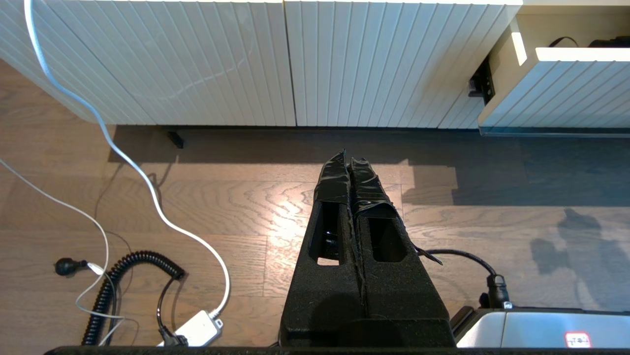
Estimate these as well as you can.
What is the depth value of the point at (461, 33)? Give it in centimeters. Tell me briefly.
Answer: Its depth is about 44.1cm.
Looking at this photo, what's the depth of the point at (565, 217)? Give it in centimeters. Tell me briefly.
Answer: Somewhere near 74.7cm.
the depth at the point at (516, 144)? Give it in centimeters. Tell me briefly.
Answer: About 81.5cm from the camera.
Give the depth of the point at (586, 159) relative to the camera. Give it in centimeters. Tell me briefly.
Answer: It's roughly 79.9cm from the lens.
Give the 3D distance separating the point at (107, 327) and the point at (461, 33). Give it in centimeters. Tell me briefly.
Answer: 83.5cm
